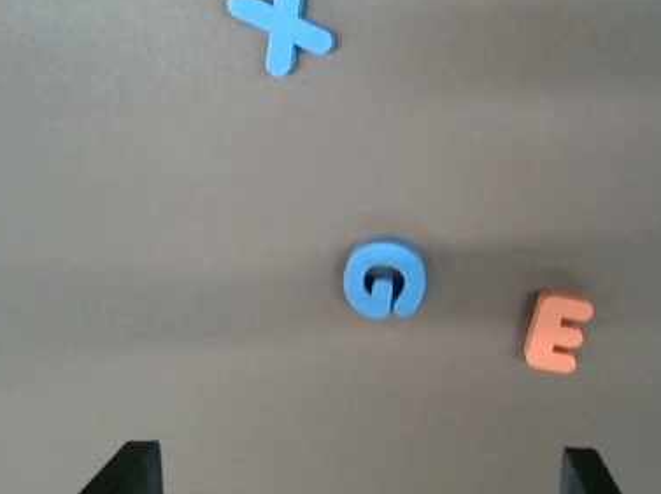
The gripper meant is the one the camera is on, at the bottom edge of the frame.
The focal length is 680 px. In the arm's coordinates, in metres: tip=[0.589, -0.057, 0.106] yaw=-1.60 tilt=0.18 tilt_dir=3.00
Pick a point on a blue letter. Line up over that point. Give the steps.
Blue letter: pixel (386, 281)
Spot straight below the gripper: (384, 310)
Offset right in the picture ~ 0.001 m
Offset up in the picture ~ 0.012 m
Picture right, in the arm's axes = (cos(yaw), sin(yaw)) = (cos(-1.60), sin(-1.60)) = (-0.029, -1.000)
Picture up, in the arm's axes = (-sin(yaw), cos(yaw)) = (1.000, -0.029)
Move = offset right * picture right + offset up * picture up = 0.001 * (-0.029, -1.000) + 0.012 * (1.000, -0.029) = (0.012, -0.001) m
Goal = tip + move = (0.589, -0.057) + (0.012, -0.001) = (0.601, -0.058) m
Length of the move = sqrt(0.012**2 + (-0.001)**2) = 0.012 m
Lined up to begin with (within 0.02 m)? 0.012 < 0.02, so yes
